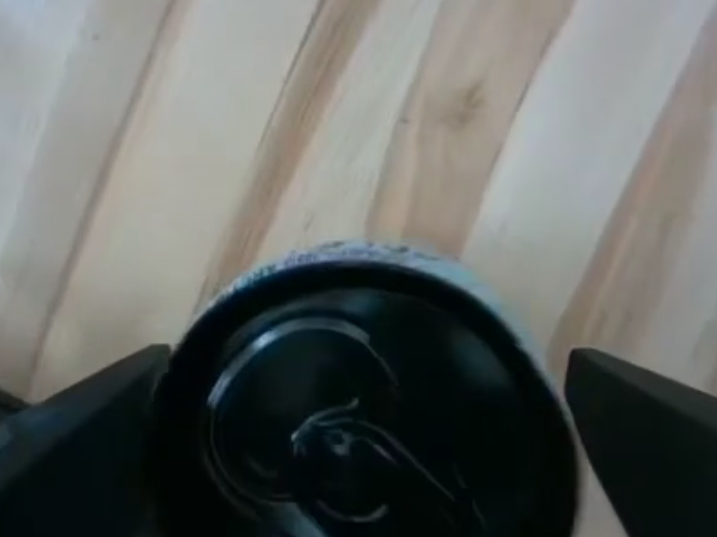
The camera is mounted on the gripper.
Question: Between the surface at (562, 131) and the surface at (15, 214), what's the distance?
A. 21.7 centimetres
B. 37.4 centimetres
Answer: A

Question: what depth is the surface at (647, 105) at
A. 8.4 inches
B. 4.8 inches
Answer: A

